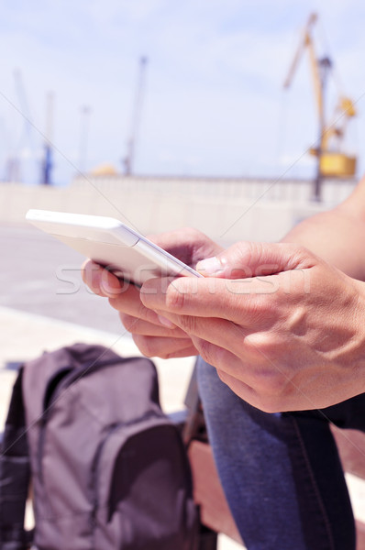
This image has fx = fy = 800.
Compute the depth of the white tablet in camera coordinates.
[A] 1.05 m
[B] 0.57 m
[B]
